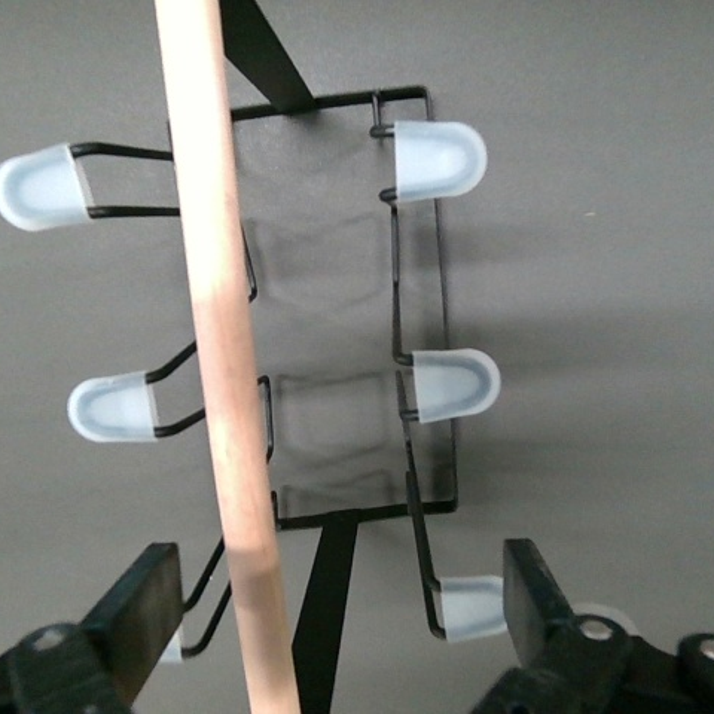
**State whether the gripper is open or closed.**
The gripper is open.

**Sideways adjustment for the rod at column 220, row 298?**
From here, 0.027 meters left.

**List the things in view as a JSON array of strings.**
["wooden stick", "black wire rack", "translucent white tips", "grey surface", "gripper fingers"]

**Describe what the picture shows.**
A pale wooden stick crosses in front of a black wire rack with translucent white tips on its prongs, set against a grey surface, with dark gripper fingers at the lower corners.

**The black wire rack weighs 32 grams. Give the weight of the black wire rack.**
32 grams

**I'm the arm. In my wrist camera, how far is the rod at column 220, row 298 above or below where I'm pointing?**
Jog 0.080 meters up.

